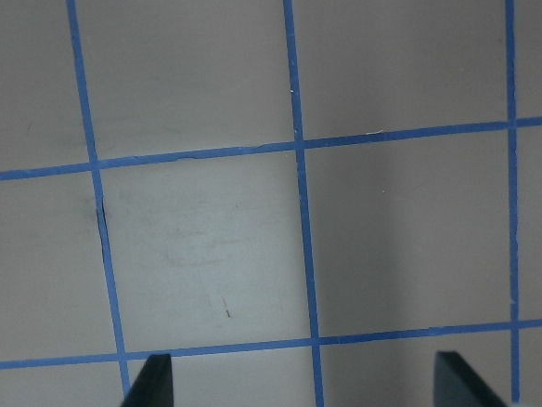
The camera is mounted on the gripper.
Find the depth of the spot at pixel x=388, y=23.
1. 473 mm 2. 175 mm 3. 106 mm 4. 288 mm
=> 1
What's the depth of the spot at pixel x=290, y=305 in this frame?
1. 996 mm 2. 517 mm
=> 2
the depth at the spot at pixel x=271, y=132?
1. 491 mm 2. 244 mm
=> 1
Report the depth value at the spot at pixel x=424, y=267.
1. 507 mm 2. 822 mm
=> 1
